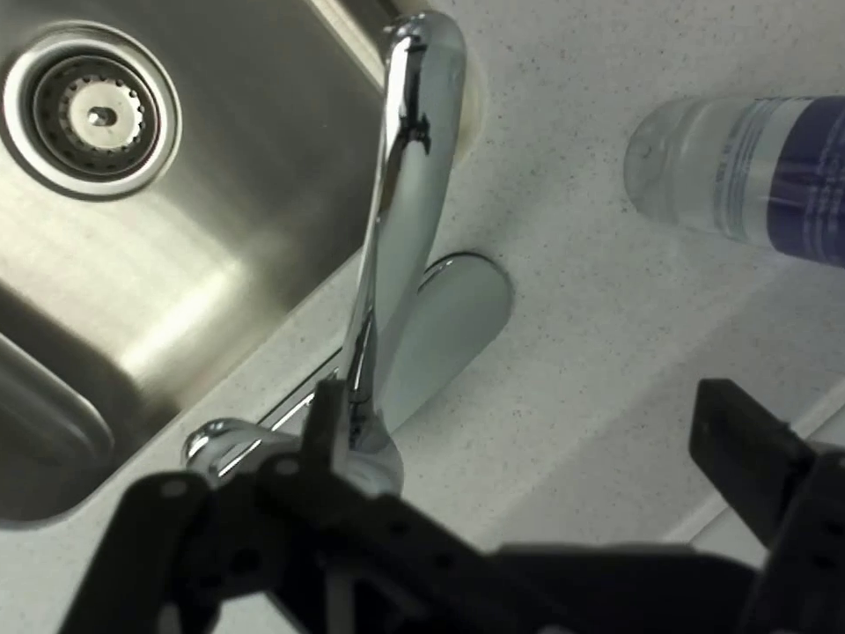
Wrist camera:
Operator: I'm about to grab the round drain at pixel (x=86, y=99). How wide is it?
Robot: That'd be about 0.118 m.
Operator: In terms of distance to the camera, which is greater: the round drain at pixel (x=86, y=99) or the faucet at pixel (x=427, y=55)?
Robot: Probably the round drain.
Operator: What's the 3D distance the faucet at pixel (x=427, y=55) to the round drain at pixel (x=86, y=99)?
Robot: About 0.357 m apart.
